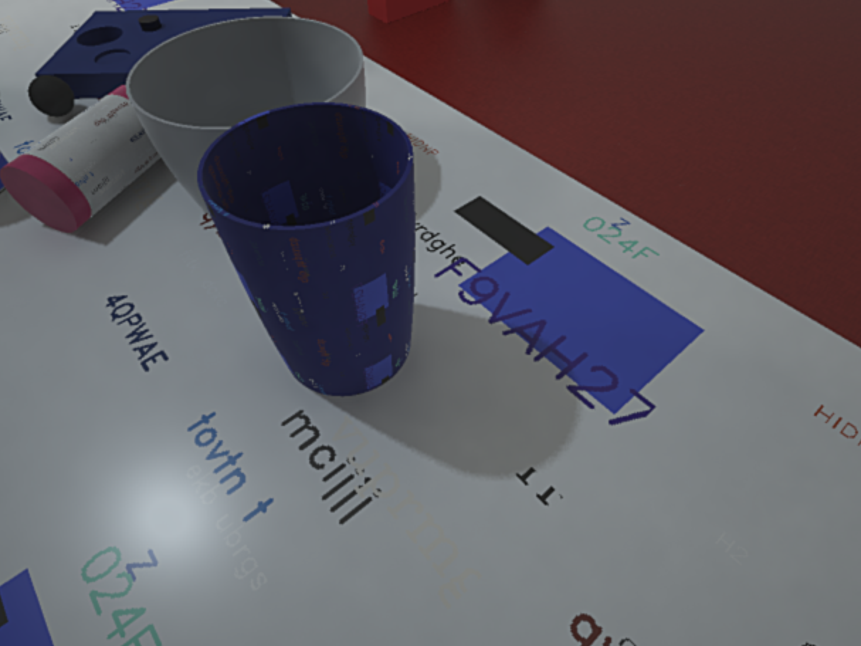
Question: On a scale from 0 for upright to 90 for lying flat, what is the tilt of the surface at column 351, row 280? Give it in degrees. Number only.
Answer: 1

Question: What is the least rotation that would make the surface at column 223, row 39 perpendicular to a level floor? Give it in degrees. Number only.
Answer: 1

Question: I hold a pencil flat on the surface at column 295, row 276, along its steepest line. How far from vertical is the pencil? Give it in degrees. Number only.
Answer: 1

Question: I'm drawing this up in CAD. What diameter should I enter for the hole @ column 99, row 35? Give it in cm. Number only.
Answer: 4.6

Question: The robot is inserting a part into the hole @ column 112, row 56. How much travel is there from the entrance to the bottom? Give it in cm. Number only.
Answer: 0.4

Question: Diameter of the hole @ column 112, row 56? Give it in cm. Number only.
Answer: 3.4

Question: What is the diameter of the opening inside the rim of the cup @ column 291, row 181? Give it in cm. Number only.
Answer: 8.7

